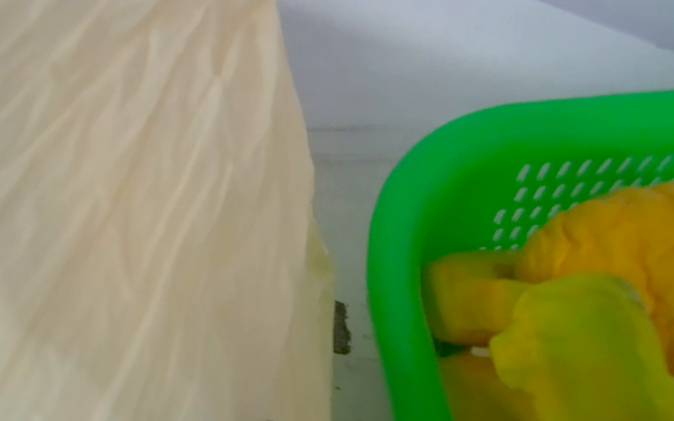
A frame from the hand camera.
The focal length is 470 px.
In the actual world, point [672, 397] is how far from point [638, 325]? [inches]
roughly 0.4 in
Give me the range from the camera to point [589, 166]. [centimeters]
roughly 19.7 cm
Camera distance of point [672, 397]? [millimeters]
roughly 95 mm
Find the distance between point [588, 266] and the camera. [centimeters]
roughly 14.6 cm
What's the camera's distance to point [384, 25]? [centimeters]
roughly 34.1 cm
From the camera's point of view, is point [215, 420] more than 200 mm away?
nope
